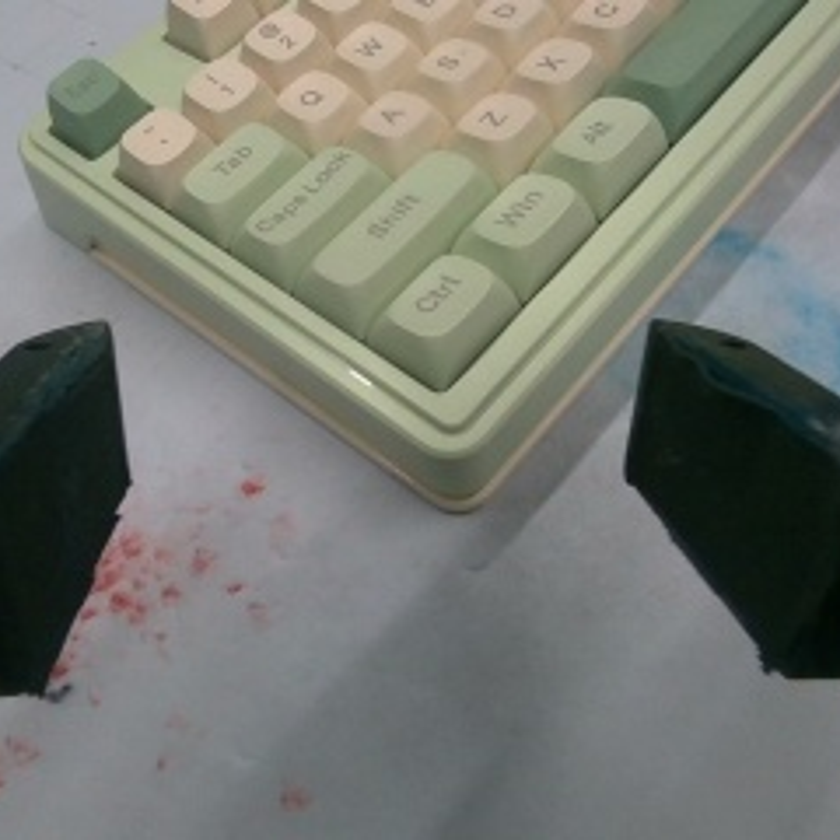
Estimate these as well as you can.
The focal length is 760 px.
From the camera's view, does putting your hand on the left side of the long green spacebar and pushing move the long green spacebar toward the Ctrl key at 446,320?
no
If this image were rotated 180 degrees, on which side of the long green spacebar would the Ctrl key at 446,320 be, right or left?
right
